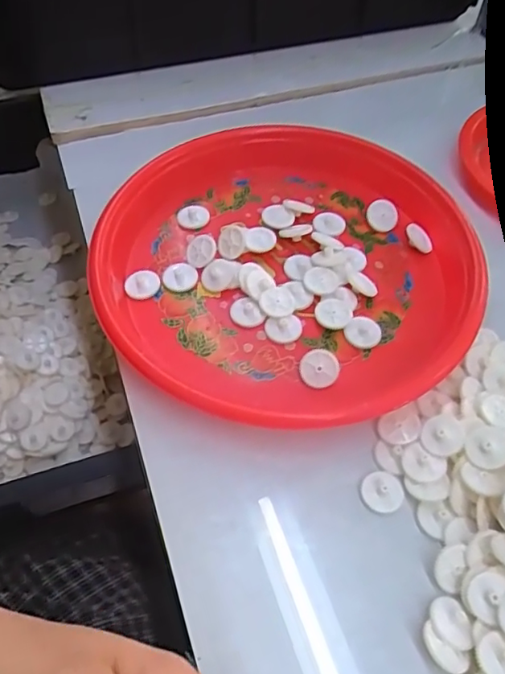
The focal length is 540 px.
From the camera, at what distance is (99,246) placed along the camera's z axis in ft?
1.072

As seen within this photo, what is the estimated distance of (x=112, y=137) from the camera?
430 millimetres

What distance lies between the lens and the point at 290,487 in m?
0.274

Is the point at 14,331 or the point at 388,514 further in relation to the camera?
the point at 14,331

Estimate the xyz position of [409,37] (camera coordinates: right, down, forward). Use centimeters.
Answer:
(15.6, -29.8, 53.5)

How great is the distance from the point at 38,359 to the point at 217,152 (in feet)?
0.817

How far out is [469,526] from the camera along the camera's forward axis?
0.864ft

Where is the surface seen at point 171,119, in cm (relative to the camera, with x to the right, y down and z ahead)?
(-6.7, -17.9, 44.3)

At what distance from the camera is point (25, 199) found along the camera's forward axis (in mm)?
676

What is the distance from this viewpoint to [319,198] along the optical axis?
392 millimetres

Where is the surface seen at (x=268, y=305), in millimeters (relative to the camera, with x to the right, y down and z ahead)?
(10, -19, 330)

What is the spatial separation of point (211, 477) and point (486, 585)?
0.443 ft

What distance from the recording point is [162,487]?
0.273m

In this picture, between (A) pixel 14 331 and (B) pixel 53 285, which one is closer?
(A) pixel 14 331

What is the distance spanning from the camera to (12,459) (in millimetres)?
467

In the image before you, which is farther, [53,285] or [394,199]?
[53,285]

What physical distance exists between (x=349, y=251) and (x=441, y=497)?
0.547 ft

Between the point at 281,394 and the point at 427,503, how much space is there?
9.4 centimetres

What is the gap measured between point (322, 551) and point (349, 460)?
48 mm

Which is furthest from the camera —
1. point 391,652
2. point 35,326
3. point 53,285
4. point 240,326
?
point 53,285

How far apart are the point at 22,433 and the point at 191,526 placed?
25.5 cm

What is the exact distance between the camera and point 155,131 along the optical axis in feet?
1.441

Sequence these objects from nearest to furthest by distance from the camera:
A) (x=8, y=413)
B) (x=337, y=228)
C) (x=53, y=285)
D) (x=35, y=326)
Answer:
(x=337, y=228) → (x=8, y=413) → (x=35, y=326) → (x=53, y=285)
